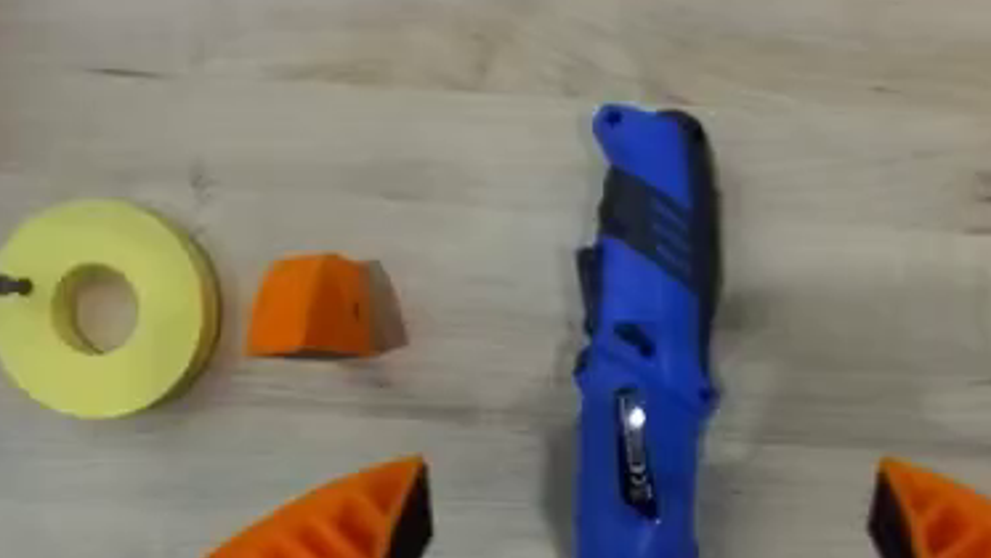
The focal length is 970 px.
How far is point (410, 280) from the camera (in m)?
0.413
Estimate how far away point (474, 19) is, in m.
0.408
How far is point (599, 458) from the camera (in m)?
0.376
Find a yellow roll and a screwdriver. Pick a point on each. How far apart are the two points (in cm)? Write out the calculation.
Yellow roll: pixel (102, 309), depth ≈ 41.2 cm
Screwdriver: pixel (646, 399), depth ≈ 37.2 cm
Difference across the image ≈ 23.4 cm
Depth difference = 41.2 − 37.2 = 4.0 cm
Distance = √(difference across the image² + depth difference²) = √(23.4² + 4.0²) = 23.7 cm
